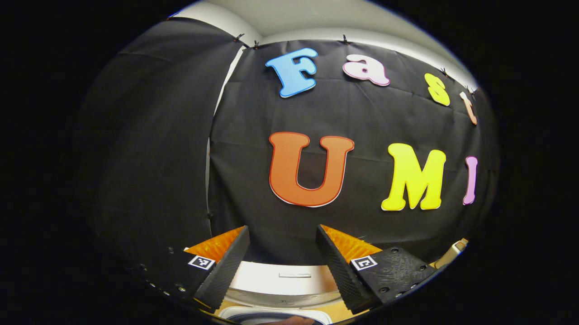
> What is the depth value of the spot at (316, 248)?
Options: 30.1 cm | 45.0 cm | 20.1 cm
45.0 cm
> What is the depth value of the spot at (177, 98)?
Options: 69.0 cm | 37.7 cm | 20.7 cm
37.7 cm
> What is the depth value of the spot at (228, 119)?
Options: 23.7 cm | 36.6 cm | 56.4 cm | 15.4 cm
56.4 cm
